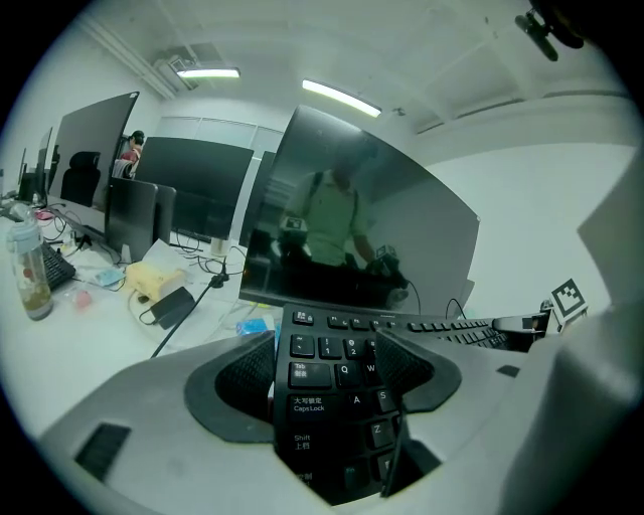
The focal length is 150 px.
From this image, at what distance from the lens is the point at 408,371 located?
5.5cm

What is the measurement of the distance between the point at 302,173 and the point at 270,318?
261 millimetres

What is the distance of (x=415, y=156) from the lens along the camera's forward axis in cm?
251.6

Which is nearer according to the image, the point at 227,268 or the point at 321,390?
the point at 321,390

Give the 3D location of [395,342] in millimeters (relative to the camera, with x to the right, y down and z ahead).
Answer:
(37, 44, 67)

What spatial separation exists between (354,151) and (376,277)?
0.238m

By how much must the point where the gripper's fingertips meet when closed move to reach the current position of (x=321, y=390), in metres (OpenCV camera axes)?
(-0.010, 0.023, -0.041)

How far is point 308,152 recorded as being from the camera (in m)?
0.218

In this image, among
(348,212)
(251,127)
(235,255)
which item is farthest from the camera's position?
(251,127)

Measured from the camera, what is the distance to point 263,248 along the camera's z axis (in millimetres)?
227

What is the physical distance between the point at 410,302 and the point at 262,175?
59.5 cm

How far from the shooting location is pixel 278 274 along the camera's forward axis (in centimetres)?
23.9

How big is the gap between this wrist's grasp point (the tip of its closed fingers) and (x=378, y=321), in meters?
0.036

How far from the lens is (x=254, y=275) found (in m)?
0.230

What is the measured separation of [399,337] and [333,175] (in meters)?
0.243

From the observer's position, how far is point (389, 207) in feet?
0.885

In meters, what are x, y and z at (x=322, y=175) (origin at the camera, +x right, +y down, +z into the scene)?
(-0.003, -0.132, 0.230)

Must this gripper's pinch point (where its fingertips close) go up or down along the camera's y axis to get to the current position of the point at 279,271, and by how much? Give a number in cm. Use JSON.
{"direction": "up", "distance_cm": 2.9}

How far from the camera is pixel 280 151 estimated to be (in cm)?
20.8

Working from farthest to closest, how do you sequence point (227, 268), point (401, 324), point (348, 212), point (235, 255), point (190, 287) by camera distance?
point (235, 255), point (227, 268), point (190, 287), point (348, 212), point (401, 324)

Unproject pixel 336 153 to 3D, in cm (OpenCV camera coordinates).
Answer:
(2.1, -17.5, 22.9)

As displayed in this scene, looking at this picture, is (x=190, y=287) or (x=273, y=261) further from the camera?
(x=190, y=287)

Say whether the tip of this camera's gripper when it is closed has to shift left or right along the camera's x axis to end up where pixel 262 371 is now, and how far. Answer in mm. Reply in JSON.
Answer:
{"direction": "left", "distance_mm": 41}

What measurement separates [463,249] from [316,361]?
500 mm

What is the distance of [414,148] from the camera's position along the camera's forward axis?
257.2cm

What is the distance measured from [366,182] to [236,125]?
3.247 metres

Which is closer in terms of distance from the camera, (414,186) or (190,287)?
(414,186)
